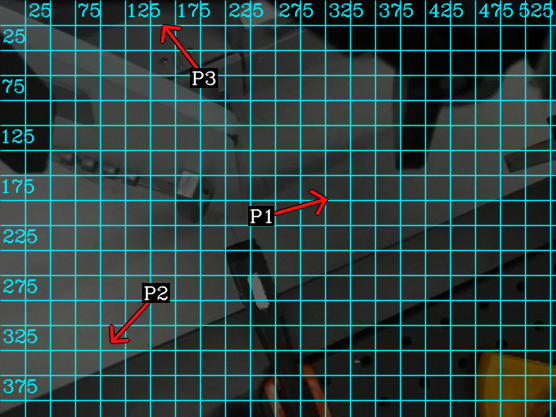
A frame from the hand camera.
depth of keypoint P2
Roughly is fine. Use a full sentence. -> The distance from the camera to keypoint P2 is 106 centimetres.
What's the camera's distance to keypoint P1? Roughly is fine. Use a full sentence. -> Judging by eye, keypoint P1 is 108 centimetres from the camera.
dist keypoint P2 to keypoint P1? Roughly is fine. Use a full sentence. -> The distance of keypoint P2 from keypoint P1 is about 42 centimetres.
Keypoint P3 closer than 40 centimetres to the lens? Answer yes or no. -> no
